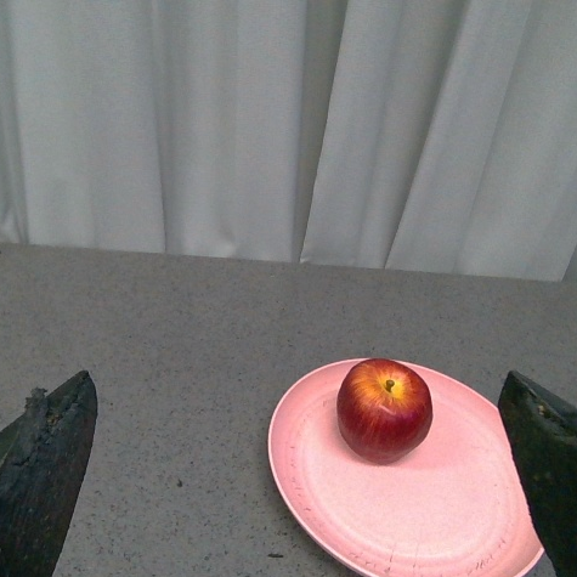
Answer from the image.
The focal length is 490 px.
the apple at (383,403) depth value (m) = 0.383
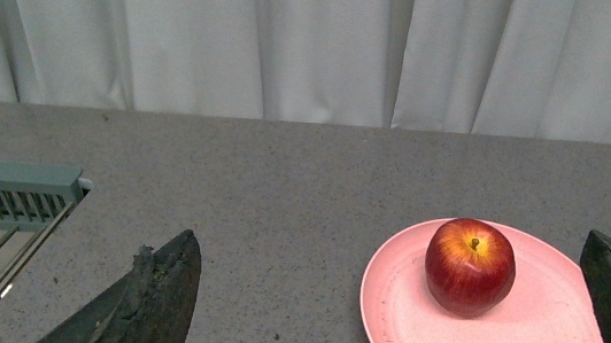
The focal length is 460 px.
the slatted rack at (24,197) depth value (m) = 0.564
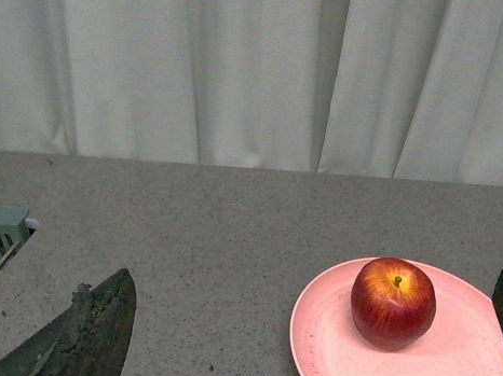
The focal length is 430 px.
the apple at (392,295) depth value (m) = 0.384
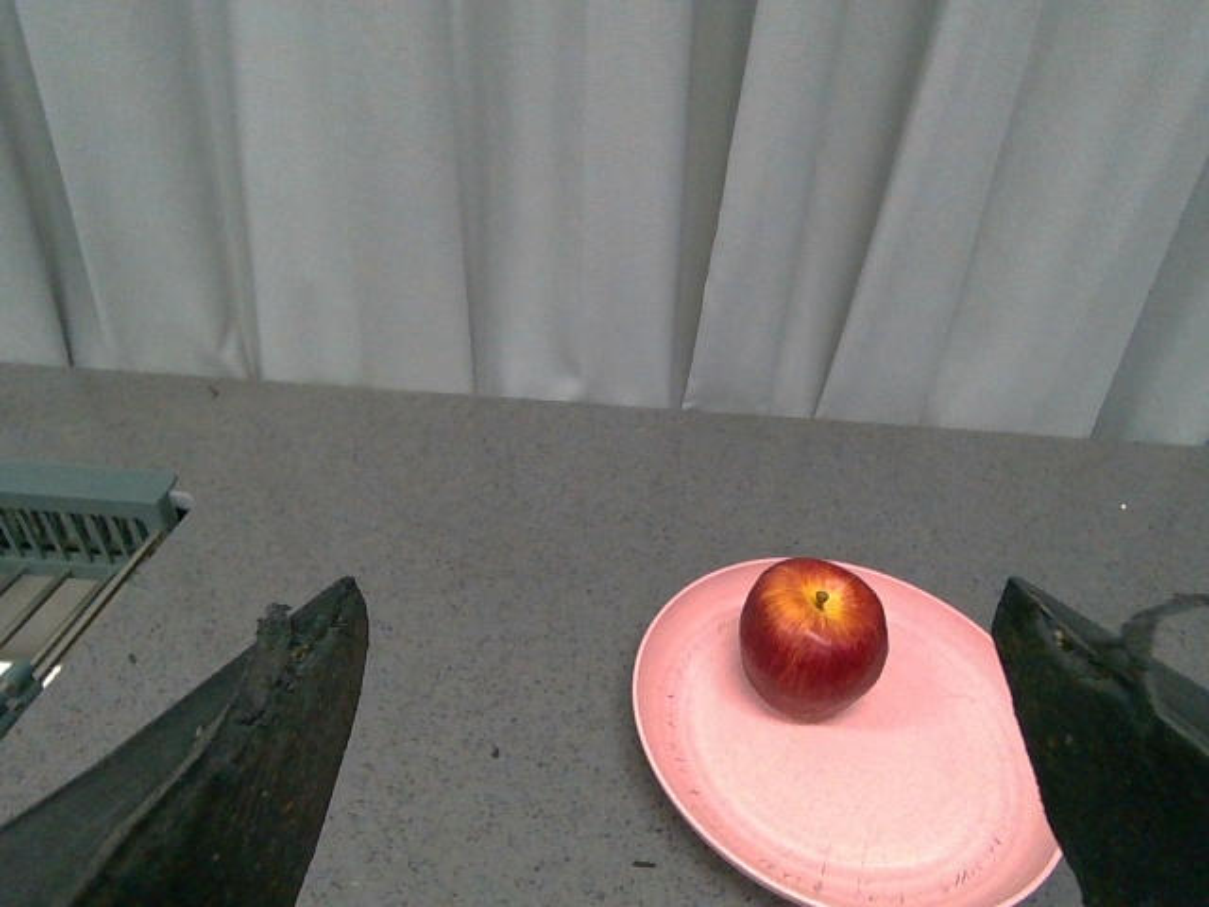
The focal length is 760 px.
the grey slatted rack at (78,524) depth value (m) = 0.564
